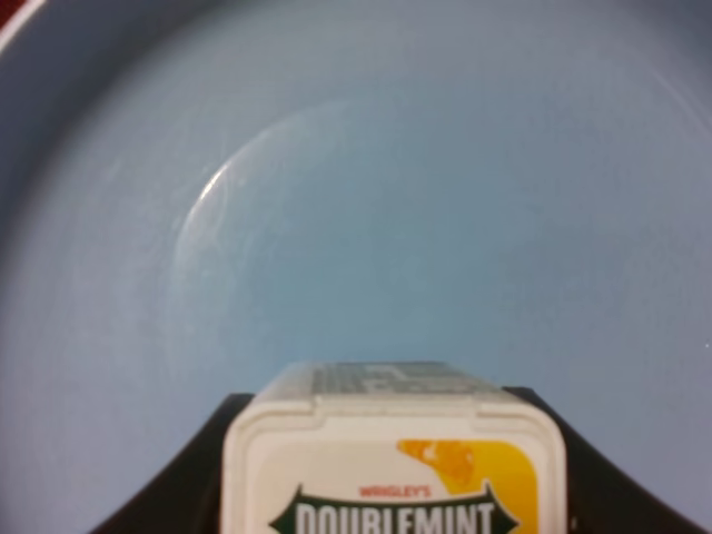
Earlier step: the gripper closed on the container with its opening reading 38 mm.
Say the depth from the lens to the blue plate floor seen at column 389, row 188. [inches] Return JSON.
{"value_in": 6.8}
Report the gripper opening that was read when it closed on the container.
38 mm
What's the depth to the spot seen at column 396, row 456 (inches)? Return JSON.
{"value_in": 3.4}
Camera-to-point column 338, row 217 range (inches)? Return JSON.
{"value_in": 6.8}
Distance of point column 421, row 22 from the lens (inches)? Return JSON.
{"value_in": 6.9}
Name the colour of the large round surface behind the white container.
Greyish blue
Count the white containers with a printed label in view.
One
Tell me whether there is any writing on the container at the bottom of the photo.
Yes, the container has writing on it.
